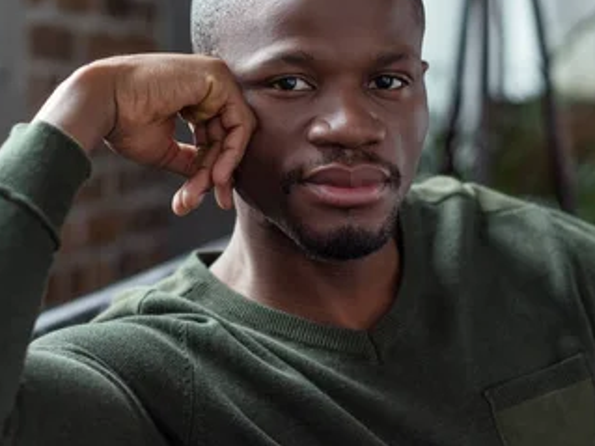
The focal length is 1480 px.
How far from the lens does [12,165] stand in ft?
3.45

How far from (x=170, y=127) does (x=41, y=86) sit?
5.04 feet

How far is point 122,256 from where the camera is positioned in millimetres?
3205

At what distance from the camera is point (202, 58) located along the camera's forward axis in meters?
1.20

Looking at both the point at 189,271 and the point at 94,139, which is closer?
the point at 94,139

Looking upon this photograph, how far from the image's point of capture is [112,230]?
10.2ft

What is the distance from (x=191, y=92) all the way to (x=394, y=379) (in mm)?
302

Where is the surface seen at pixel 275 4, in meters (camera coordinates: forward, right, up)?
(1.19, -0.02, 0.18)

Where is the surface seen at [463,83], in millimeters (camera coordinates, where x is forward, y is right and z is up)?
(2894, 327, 275)

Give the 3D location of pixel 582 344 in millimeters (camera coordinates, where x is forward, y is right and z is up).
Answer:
(1344, 260, -111)

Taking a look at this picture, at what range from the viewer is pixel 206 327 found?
1215 mm

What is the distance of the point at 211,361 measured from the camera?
1.21 m

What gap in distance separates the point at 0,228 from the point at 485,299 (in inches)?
19.8

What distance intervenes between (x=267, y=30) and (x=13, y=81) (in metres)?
1.41

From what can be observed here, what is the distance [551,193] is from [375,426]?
2.16m

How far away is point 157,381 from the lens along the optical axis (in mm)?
1174

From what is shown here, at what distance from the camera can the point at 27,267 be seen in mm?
1026

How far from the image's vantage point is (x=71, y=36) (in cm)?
287

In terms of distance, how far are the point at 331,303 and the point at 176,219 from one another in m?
2.27
